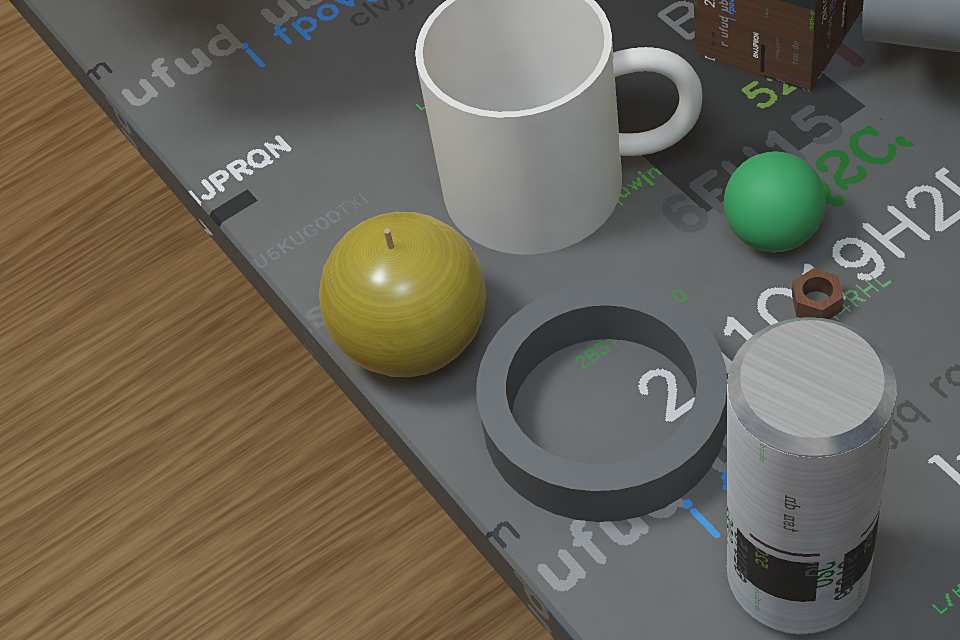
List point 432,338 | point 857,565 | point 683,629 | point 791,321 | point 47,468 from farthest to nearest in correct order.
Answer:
point 47,468 → point 432,338 → point 683,629 → point 857,565 → point 791,321

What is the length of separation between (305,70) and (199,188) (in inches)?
3.33

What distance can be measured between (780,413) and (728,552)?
0.108 metres

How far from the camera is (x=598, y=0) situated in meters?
0.849

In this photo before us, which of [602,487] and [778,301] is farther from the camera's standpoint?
[778,301]

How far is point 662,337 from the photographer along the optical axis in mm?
711

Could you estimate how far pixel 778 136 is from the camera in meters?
0.785

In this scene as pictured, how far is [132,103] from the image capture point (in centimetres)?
84.4

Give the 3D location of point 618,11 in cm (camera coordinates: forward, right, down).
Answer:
(84.3, 6.8, -15.0)

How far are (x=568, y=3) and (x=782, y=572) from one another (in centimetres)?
26.8

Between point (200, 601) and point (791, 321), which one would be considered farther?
point (200, 601)

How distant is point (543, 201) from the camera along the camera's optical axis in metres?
0.733

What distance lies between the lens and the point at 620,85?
0.814 metres

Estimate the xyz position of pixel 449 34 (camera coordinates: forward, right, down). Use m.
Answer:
(0.743, -0.013, -0.123)

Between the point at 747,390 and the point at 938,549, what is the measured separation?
154 millimetres

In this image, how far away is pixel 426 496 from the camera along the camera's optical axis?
5.817 ft

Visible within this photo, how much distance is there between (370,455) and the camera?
1.810 metres
